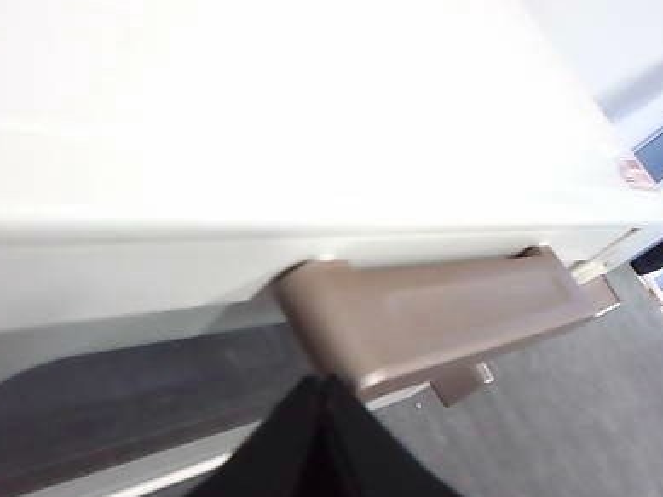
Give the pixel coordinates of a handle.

<443, 327>

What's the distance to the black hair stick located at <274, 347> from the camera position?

Not in frame

